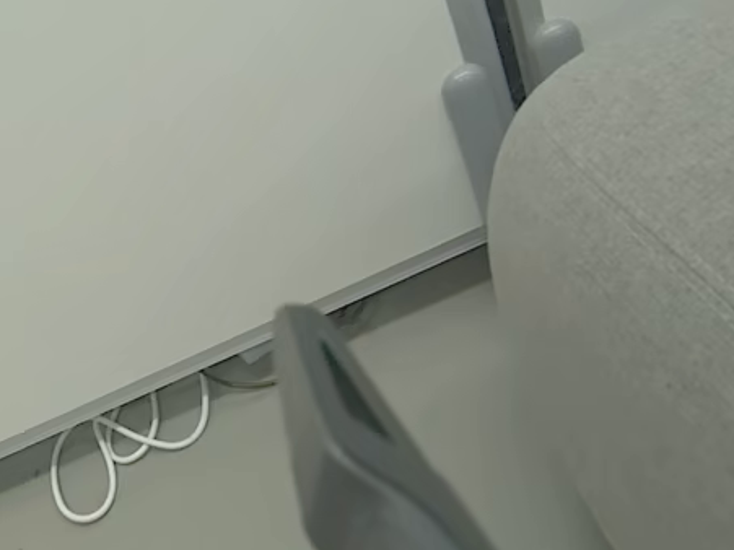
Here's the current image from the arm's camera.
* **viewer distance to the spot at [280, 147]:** 27.9 inches
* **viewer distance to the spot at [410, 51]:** 27.7 inches
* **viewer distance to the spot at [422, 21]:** 27.3 inches
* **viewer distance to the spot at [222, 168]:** 27.6 inches
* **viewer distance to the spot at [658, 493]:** 14.1 inches
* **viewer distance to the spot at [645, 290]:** 13.8 inches
